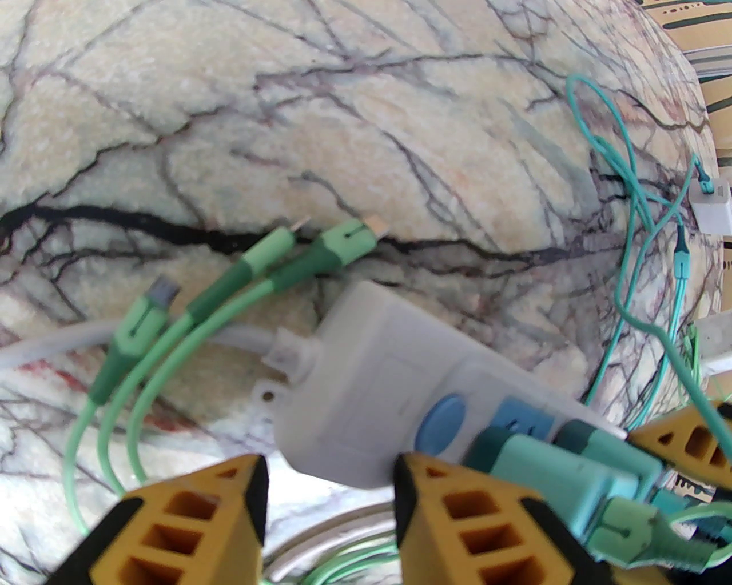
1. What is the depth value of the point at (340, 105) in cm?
10.7
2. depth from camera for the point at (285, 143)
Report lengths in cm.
10.4
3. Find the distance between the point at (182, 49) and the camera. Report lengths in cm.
9.0
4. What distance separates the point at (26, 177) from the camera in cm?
7.9
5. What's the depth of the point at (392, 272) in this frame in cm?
11.8
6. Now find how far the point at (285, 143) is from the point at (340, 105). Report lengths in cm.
2.1
